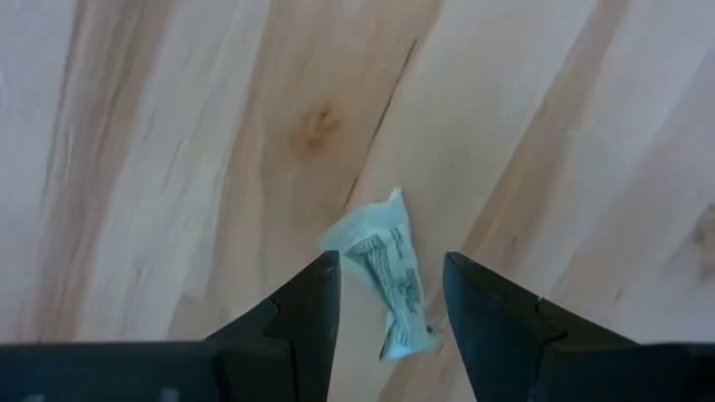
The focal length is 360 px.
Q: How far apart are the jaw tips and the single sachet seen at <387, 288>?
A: ~22 millimeters.
